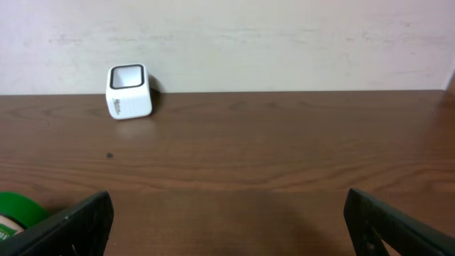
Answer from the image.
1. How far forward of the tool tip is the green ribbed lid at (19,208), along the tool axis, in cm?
10.2 centimetres
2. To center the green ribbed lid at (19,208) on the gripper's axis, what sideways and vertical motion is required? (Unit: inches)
left: 8.2 inches, down: 3.9 inches
